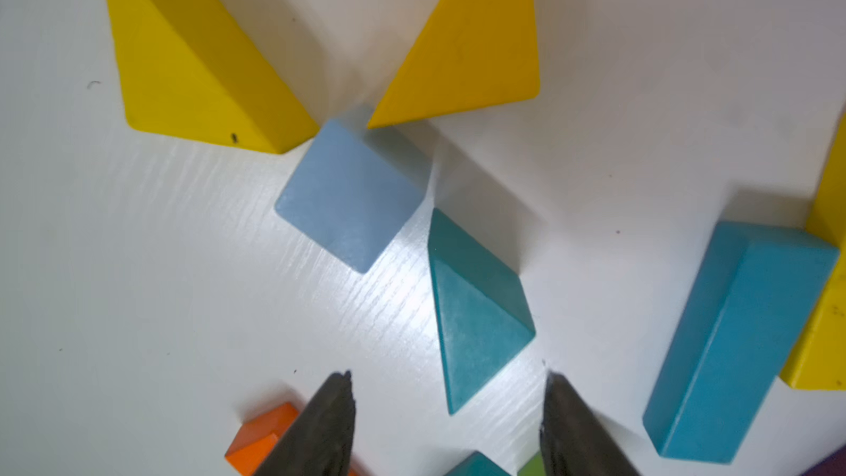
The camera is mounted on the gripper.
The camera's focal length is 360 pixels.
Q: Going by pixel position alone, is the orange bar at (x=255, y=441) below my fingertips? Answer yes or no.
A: Yes.
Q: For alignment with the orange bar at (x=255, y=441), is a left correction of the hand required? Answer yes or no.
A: yes
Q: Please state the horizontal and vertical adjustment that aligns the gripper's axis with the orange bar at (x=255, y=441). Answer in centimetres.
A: Move 7.8 centimetres left and 6.2 centimetres down.
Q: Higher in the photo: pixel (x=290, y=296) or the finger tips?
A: Pixel (x=290, y=296) is higher in the photo.
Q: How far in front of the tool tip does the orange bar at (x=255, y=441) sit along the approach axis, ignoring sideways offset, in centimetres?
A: 2.3 centimetres along the approach axis.
